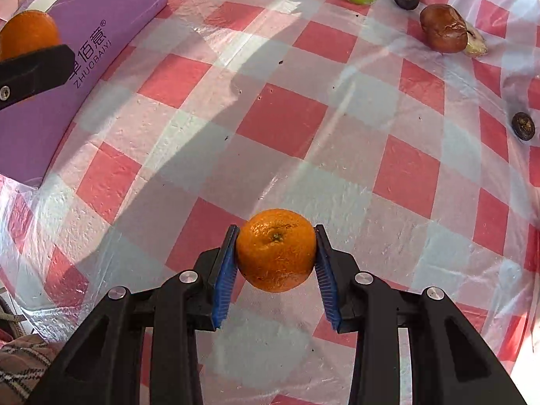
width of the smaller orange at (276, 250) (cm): 3.4
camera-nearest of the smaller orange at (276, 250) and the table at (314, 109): smaller orange
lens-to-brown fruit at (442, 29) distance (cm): 18.8
